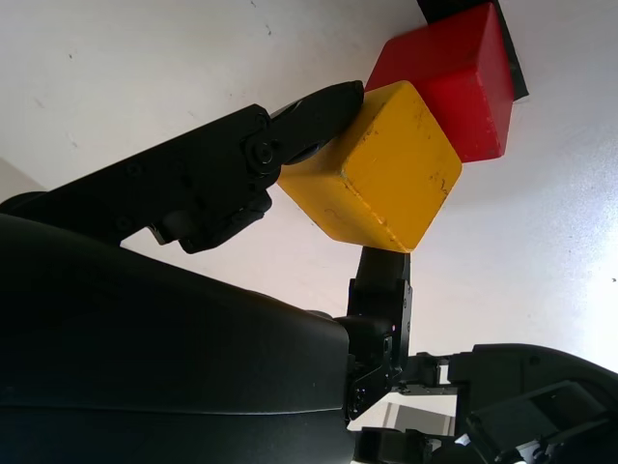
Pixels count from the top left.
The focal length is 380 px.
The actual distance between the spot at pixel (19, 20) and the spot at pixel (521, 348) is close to 16.4 inches.
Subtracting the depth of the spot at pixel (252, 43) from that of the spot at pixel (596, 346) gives 4.5 inches.
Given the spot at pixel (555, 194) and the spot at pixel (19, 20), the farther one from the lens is the spot at pixel (19, 20).
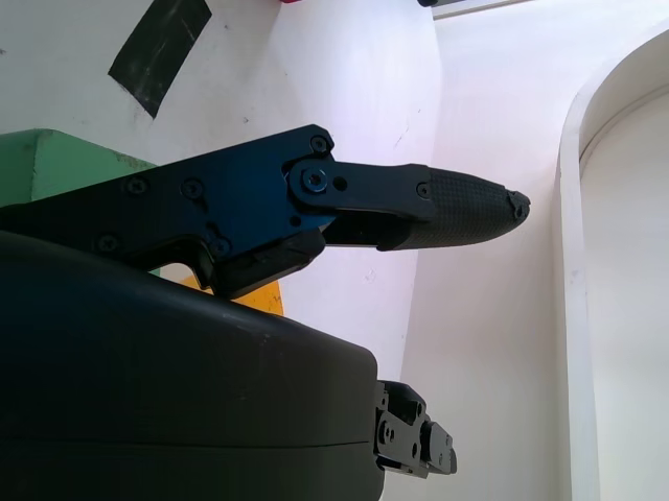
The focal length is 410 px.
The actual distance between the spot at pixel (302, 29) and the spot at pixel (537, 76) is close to 38.6 inches.
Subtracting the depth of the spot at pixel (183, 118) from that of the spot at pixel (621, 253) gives 25.1 inches.
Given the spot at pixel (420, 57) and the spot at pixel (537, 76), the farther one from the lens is the spot at pixel (537, 76).
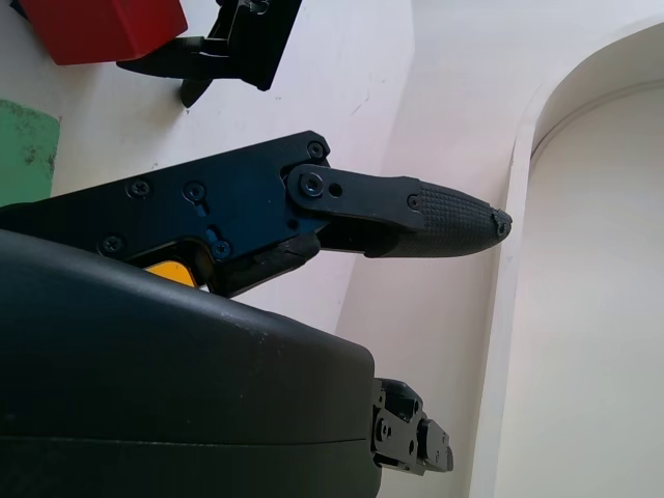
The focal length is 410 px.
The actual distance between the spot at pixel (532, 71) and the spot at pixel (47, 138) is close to 47.4 inches.
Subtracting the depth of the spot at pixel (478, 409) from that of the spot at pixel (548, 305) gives 6.9 inches.
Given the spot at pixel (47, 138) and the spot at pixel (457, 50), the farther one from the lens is the spot at pixel (457, 50).
